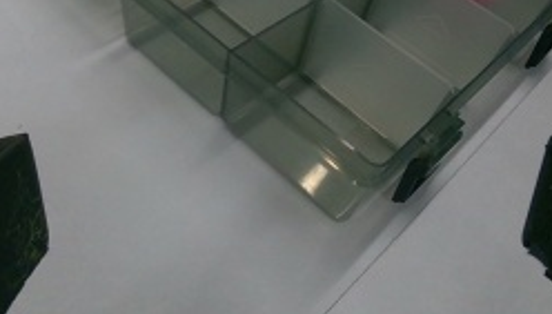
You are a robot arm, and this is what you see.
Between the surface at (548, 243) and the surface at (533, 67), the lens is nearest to the surface at (548, 243).
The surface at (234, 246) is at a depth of 17.0 cm.
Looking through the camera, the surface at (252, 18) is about 22.3 cm away.
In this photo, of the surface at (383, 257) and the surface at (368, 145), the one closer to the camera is the surface at (383, 257).
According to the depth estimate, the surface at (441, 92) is 17.5 cm from the camera.
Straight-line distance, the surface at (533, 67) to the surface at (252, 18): 14.7 cm.
